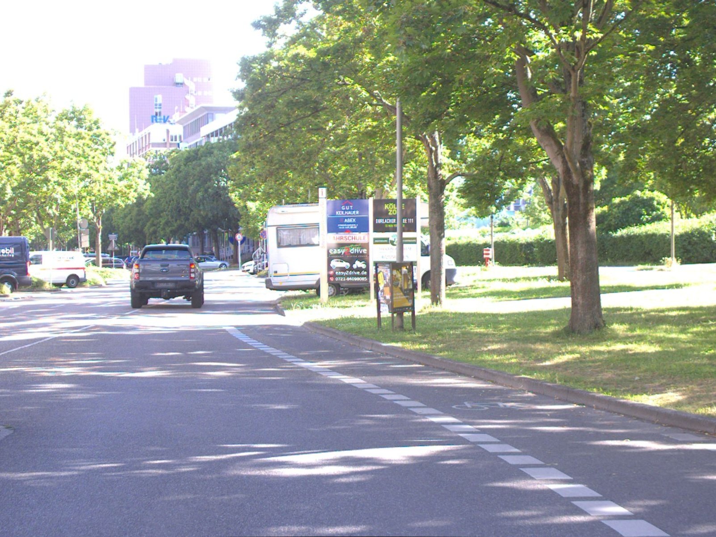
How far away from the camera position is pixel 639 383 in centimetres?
1718

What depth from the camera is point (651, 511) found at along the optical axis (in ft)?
30.1

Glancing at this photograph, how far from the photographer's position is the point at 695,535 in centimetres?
835

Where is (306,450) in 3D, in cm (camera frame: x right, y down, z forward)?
(-40, 141, 1194)

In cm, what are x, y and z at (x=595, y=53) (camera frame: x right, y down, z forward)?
(366, -329, 2367)

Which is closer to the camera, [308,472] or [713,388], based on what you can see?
[308,472]

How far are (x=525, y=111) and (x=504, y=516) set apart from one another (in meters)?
17.7

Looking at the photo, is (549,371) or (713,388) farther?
(549,371)

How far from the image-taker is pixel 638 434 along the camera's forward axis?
13348 millimetres

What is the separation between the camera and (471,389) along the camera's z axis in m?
17.3

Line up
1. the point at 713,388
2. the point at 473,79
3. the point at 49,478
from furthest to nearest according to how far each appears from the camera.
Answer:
the point at 473,79, the point at 713,388, the point at 49,478

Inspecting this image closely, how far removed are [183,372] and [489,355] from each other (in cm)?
454

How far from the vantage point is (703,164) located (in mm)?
34513

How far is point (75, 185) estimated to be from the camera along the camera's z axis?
2931 inches

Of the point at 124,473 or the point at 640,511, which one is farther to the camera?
the point at 124,473

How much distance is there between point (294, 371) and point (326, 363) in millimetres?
1554

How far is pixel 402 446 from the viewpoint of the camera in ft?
39.9

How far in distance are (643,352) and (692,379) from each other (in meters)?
4.08

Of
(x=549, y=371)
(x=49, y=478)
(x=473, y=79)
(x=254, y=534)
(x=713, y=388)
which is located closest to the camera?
(x=254, y=534)

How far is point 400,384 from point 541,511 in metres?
8.89

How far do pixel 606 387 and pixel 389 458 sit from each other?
20.5ft

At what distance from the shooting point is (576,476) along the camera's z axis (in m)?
10.6

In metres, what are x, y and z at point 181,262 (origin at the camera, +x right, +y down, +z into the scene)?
(-4.87, -0.17, 42.39)
